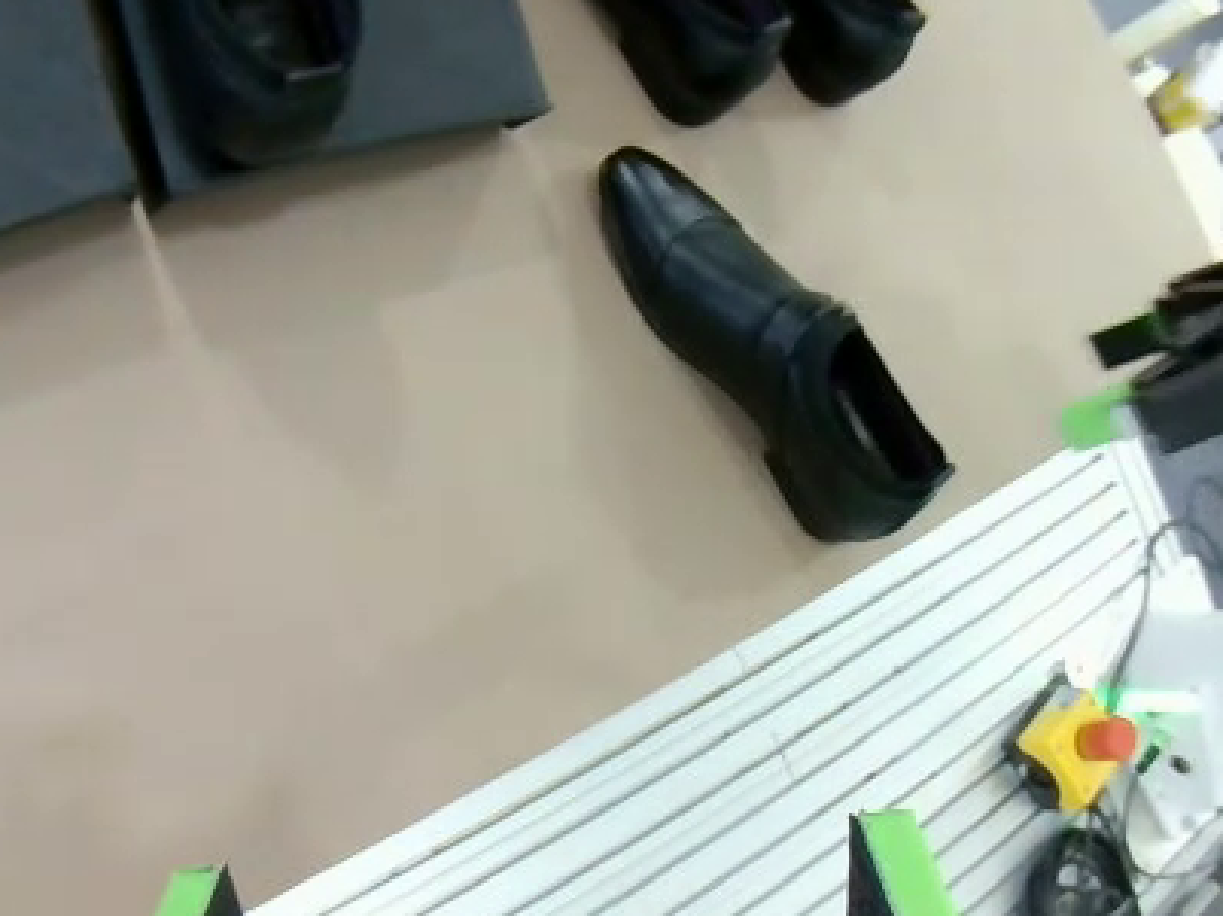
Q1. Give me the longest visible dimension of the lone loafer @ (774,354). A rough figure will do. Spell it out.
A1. twenty-seven centimetres

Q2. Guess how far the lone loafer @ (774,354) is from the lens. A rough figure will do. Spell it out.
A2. fifty-eight centimetres

